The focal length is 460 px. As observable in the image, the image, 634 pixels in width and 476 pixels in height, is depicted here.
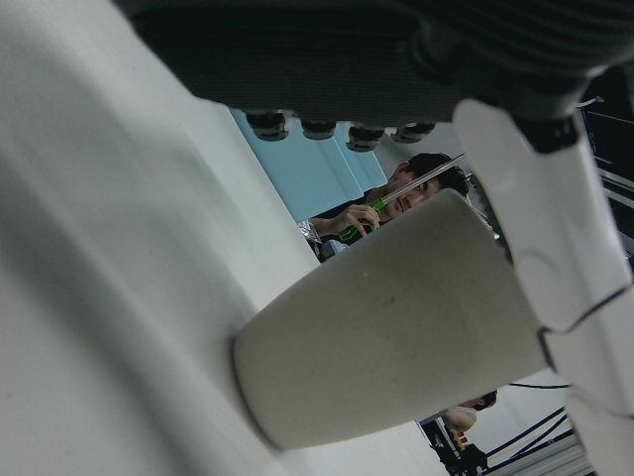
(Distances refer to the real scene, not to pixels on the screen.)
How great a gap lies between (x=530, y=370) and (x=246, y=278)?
152 millimetres

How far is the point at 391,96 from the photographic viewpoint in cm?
8.4

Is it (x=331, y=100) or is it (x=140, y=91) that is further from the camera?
(x=140, y=91)

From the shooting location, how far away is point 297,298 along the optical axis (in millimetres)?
179

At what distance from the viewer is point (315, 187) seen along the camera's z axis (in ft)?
1.76

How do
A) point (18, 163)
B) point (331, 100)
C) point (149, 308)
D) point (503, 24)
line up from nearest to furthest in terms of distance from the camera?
point (503, 24) < point (331, 100) < point (18, 163) < point (149, 308)

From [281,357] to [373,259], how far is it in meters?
0.05

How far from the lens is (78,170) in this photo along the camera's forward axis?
0.15 m

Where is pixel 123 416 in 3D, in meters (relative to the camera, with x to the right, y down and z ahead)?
(-0.047, 0.043, 0.109)

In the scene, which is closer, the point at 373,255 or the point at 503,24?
the point at 503,24

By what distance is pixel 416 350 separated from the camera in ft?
0.51

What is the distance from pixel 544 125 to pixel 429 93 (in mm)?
21

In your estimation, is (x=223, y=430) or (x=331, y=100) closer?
(x=331, y=100)

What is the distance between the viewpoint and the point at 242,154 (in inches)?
17.21

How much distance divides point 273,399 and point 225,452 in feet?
0.10

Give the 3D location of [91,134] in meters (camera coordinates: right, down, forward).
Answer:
(-0.082, -0.037, 0.166)

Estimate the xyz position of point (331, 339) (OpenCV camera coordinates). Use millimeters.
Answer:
(5, 37, 164)

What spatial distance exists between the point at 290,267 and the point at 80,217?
0.26 meters

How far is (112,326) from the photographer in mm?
122

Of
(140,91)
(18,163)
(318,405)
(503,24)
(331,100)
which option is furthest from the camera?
(140,91)

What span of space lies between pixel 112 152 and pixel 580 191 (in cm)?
16.0

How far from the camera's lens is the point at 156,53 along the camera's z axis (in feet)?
0.27

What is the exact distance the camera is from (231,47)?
7.9cm
